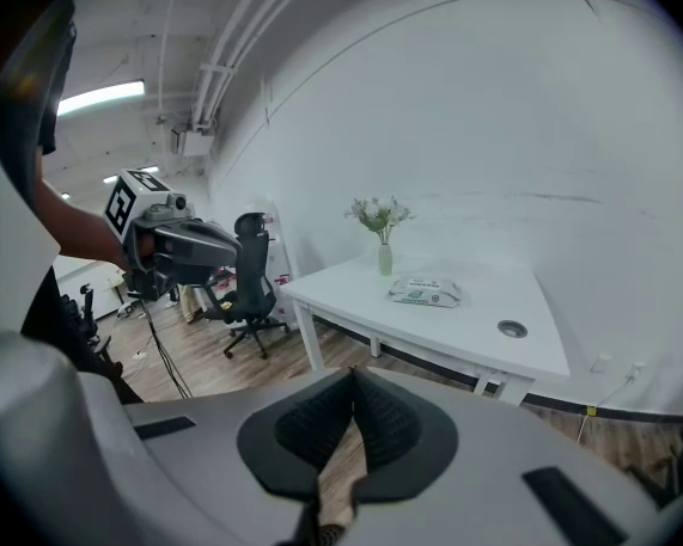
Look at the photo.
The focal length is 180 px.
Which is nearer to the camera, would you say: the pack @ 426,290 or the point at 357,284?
pack @ 426,290
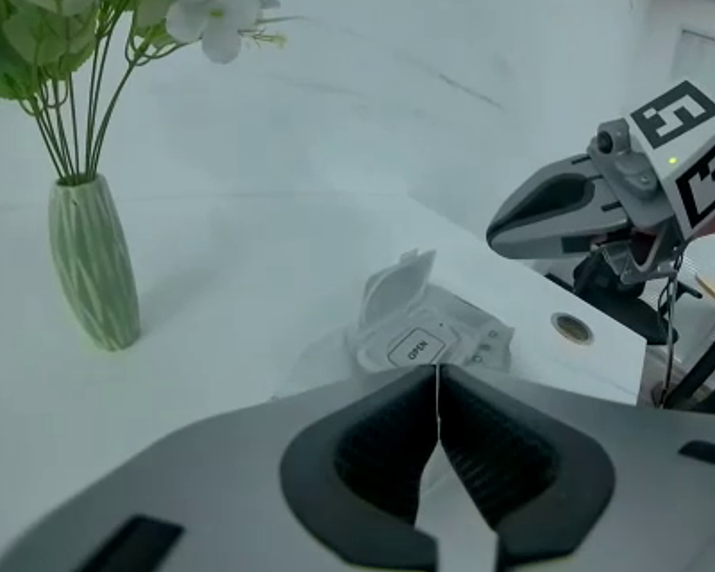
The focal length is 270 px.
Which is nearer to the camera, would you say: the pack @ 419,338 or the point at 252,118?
pack @ 419,338
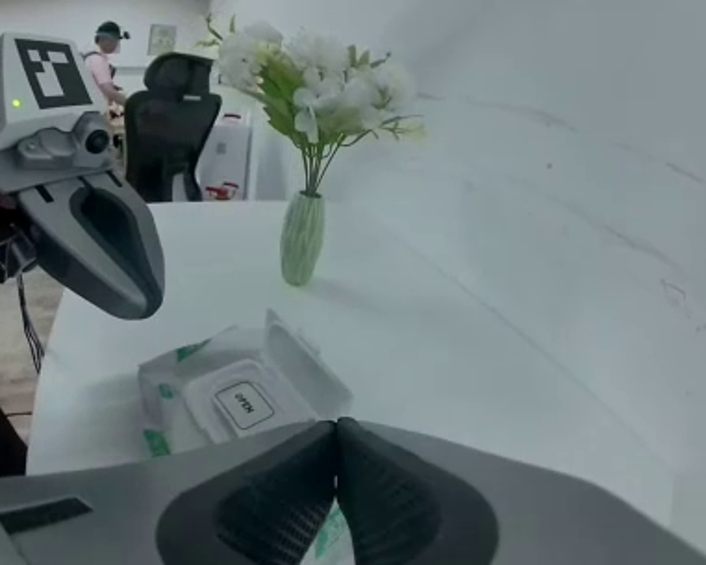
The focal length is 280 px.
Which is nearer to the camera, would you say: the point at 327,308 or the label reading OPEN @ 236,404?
label reading OPEN @ 236,404
